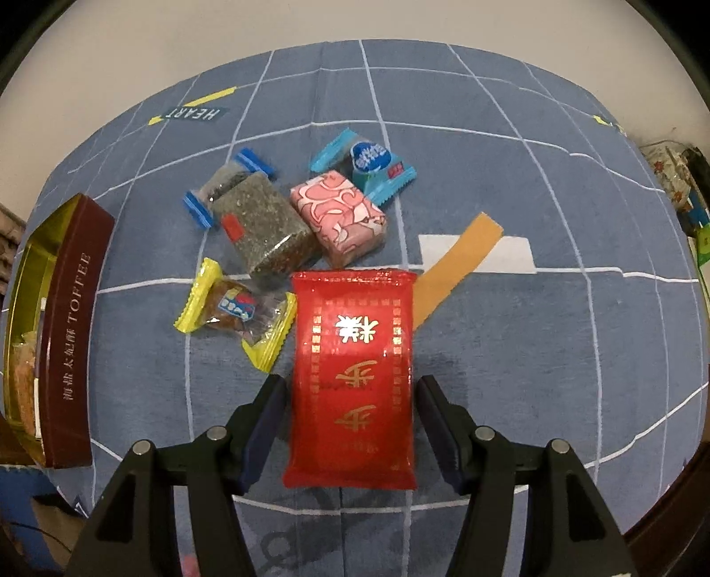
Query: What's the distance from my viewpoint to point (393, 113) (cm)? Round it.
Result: 18 cm
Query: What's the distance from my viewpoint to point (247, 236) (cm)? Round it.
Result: 13 cm
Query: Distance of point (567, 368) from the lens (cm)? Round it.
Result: 12 cm
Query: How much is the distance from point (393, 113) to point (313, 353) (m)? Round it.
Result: 0.20 m
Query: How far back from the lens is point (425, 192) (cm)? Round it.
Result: 16 cm
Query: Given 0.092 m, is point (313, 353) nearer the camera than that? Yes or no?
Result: No
